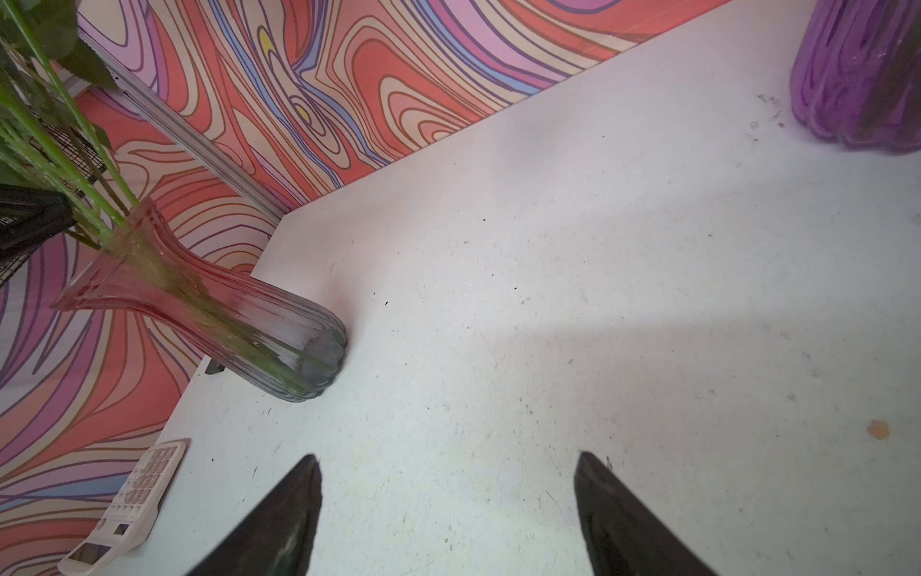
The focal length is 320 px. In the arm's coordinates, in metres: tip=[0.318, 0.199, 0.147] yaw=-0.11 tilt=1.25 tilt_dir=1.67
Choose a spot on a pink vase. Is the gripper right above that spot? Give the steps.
Pink vase: at (264, 330)
Spot straight below the gripper: (568, 523)
Gap right in the image: about -0.222 m
Gap up in the image: about 0.150 m
Image right, in the arm's axes = (cos(yaw), sin(yaw)) = (cos(-0.11), sin(-0.11)) = (0.994, -0.110)
Image up, in the arm's axes = (-sin(yaw), cos(yaw)) = (0.110, 0.994)
Move = gap right * image right + gap up * image up = -0.222 * (0.994, -0.110) + 0.150 * (0.110, 0.994) = (-0.204, 0.174) m
Goal = tip + move = (0.318, 0.199) + (-0.204, 0.174) = (0.114, 0.373) m
Distance to move = sqrt((-0.204)^2 + 0.174^2) = 0.268 m
Lined up (within 0.02 m)? 0.268 >= 0.02, so no
